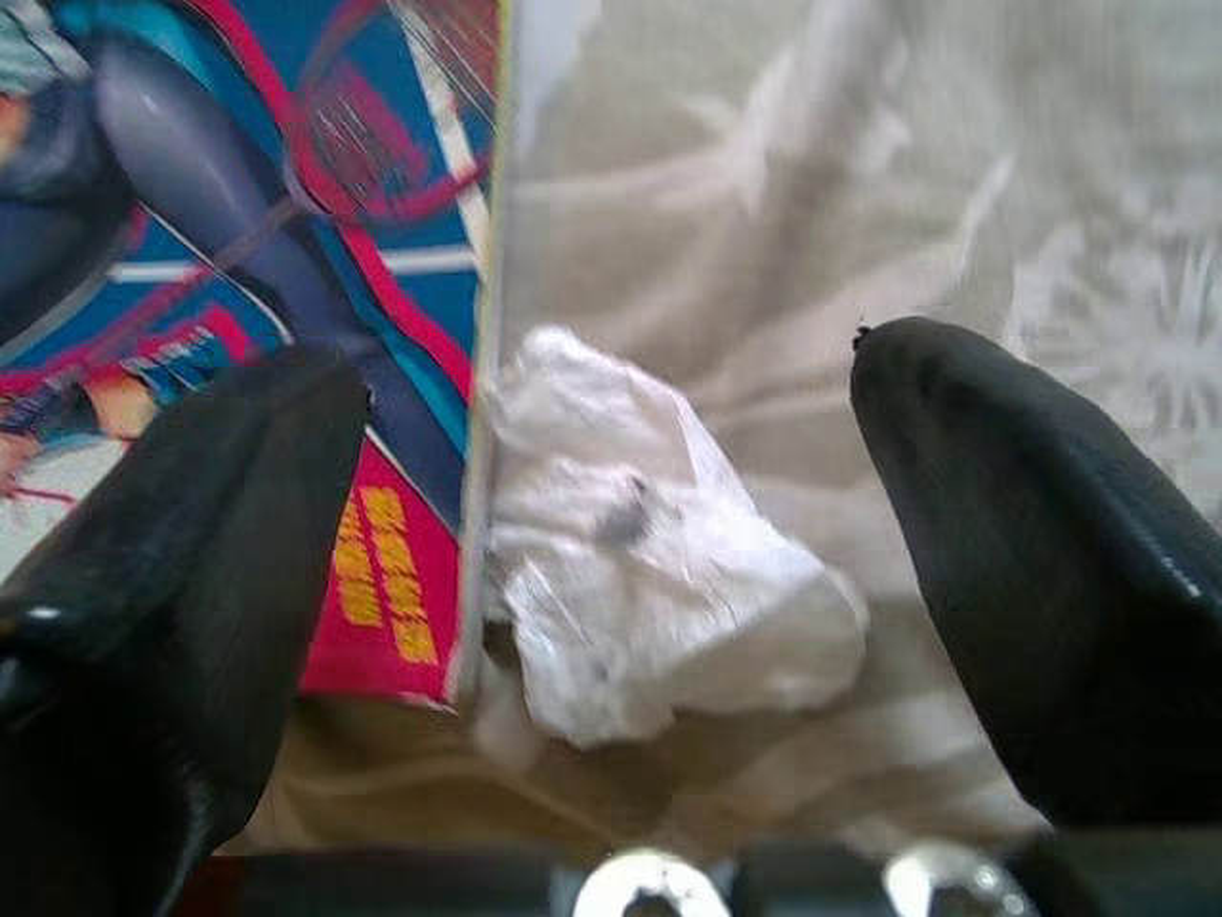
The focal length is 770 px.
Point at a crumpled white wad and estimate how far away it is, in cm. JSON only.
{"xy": [650, 564], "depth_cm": 11.3}
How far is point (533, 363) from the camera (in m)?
0.128
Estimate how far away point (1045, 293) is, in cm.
13.6
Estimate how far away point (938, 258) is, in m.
0.139
